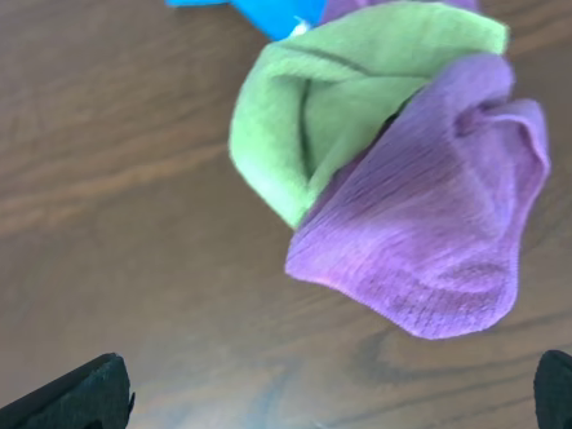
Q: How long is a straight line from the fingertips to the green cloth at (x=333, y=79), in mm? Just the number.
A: 239
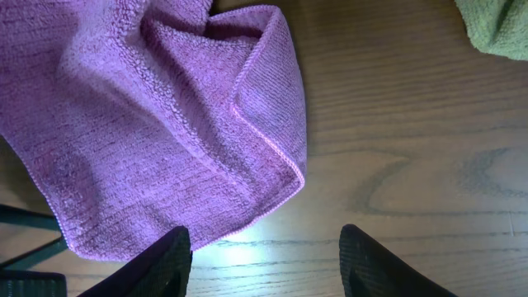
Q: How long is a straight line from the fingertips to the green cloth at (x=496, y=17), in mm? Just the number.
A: 212
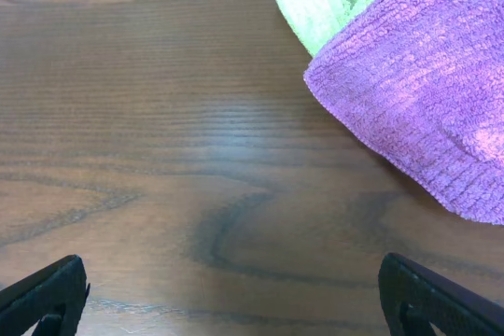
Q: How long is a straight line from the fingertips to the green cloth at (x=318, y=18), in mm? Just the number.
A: 192
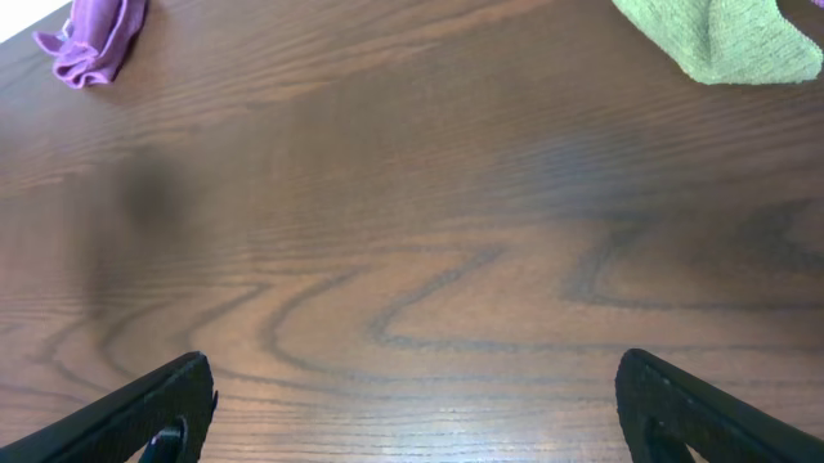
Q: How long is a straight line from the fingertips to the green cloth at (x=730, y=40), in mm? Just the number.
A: 262
